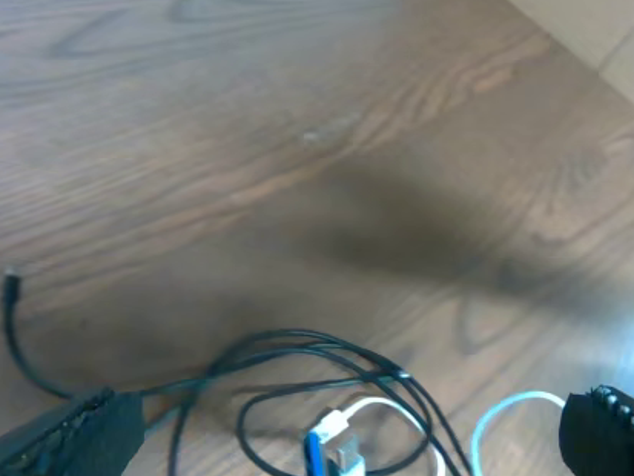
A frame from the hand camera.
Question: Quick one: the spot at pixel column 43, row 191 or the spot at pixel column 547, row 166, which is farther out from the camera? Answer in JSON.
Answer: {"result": "spot at pixel column 547, row 166"}

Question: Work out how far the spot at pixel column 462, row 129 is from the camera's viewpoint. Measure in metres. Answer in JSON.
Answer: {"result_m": 0.596}

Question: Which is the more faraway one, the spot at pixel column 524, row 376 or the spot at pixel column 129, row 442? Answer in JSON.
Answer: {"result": "spot at pixel column 524, row 376"}

